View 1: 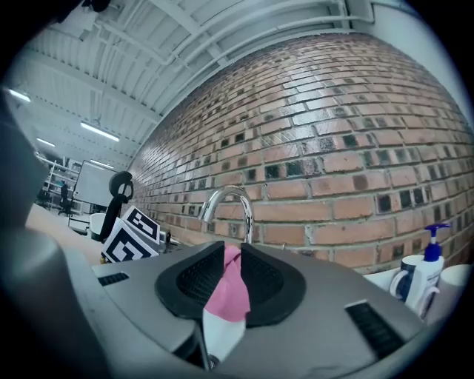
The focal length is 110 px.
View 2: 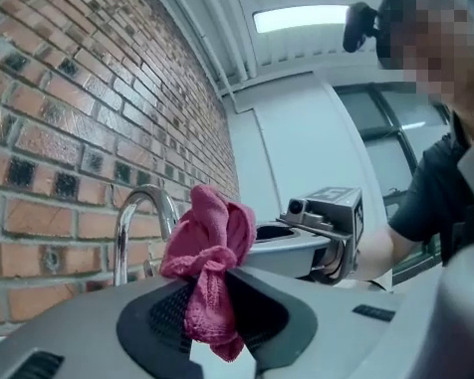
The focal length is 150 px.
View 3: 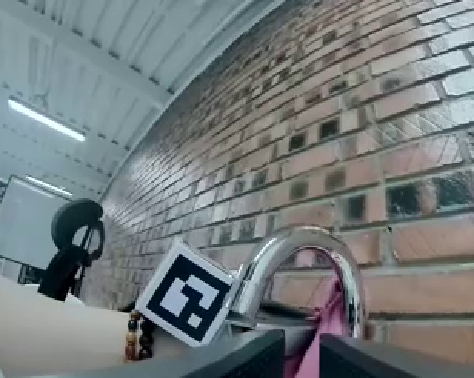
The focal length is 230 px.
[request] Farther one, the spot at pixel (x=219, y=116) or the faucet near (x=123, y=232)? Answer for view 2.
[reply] spot at pixel (x=219, y=116)
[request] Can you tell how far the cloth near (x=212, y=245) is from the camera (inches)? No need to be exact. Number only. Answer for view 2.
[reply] 4
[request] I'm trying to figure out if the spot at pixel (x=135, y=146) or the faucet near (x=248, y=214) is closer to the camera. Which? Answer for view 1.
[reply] faucet near (x=248, y=214)
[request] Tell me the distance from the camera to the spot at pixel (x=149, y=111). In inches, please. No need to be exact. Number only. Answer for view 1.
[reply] 62
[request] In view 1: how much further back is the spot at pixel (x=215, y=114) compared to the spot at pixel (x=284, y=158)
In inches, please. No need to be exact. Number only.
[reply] 11
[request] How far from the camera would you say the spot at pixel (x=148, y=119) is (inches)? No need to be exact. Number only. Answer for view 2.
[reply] 16
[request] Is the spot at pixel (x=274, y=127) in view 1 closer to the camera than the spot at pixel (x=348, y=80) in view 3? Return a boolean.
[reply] True
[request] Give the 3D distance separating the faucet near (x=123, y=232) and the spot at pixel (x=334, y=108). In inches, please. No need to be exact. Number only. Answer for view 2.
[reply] 86
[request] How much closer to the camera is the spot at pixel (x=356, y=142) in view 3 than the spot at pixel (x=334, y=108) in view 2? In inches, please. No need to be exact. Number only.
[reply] 48
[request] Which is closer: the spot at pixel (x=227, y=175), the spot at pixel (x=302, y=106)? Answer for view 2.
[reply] spot at pixel (x=227, y=175)
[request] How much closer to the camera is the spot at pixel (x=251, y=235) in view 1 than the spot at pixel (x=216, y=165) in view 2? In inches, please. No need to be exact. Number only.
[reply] 30
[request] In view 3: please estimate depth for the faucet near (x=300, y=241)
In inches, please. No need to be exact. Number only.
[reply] 7
